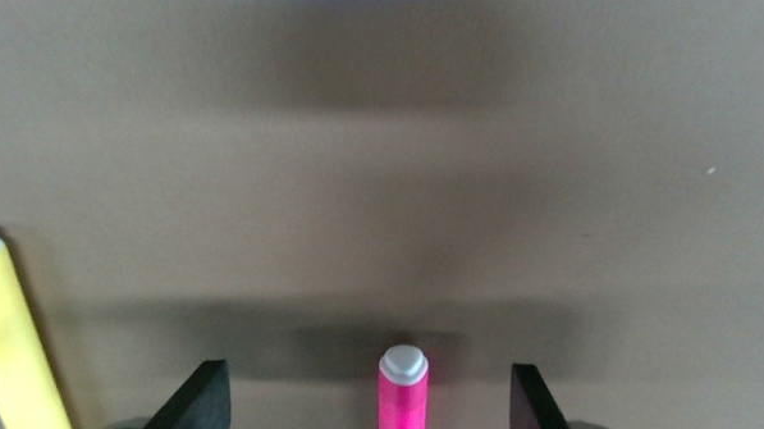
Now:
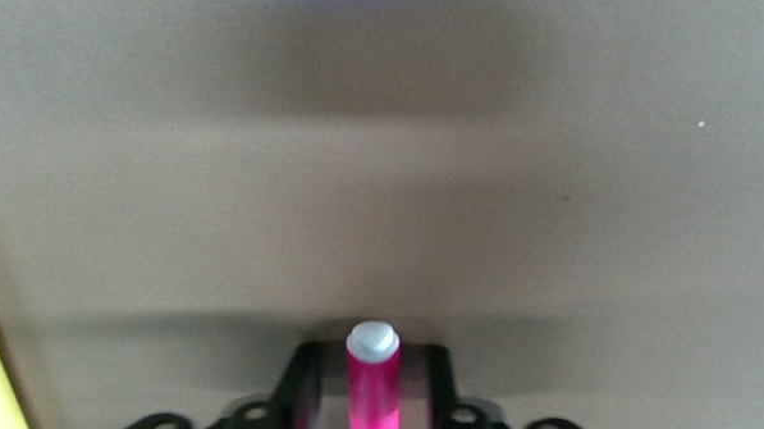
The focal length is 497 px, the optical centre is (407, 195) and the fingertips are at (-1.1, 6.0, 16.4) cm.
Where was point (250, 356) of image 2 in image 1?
[264, 340]
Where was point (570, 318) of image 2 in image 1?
[586, 306]
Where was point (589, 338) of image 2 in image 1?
[605, 326]
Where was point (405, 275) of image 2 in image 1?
[419, 268]
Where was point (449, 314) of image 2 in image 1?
[464, 303]
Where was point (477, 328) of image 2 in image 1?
[492, 316]
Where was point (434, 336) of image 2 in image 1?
[448, 323]
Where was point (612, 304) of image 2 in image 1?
[627, 294]
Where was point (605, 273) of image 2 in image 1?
[620, 265]
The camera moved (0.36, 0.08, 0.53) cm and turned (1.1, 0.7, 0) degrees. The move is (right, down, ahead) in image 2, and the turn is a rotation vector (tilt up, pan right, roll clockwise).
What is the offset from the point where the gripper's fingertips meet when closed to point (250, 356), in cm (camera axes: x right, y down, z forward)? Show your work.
Same point in image 1: (264, 340)
Lens distortion: small
With the camera's turn undone = (264, 340) rotated by (-1.1, -0.7, 0) degrees = (257, 351)
Disparity in x = 257 - 250 = 7 px, too small to triangulate
Depth ≈ 15.5 cm
Right of the camera = (x - centre x) · depth / focal length = (250 - 407) · 15.5 / 497 = -4.9 cm
Down from the camera = (y - centre y) · depth / focal length = (356 - 195) · 15.5 / 497 = 5.0 cm
Offset = (right, down, depth) - fingertips = (-4.9, 5.0, 15.5) - (-1.1, 6.0, 16.4) = (-3.8, -1.0, -0.9) cm
Would closing now pinch that exact spot? maybe
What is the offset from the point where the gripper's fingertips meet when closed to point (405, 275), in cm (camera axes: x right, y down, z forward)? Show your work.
Same point in image 1: (419, 268)
Lens distortion: small
With the camera's turn undone = (419, 268) rotated by (-1.1, -0.7, 0) degrees = (413, 278)
Disparity in x = 413 - 405 = 8 px, too small to triangulate
Depth ≈ 14.5 cm
Right of the camera = (x - centre x) · depth / focal length = (405 - 407) · 14.5 / 497 = -0.1 cm
Down from the camera = (y - centre y) · depth / focal length = (275 - 195) · 14.5 / 497 = 2.3 cm
Offset = (right, down, depth) - fingertips = (-0.1, 2.3, 14.5) - (-1.1, 6.0, 16.4) = (1.0, -3.7, -1.9) cm
Would closing now pinch that exact spot? no
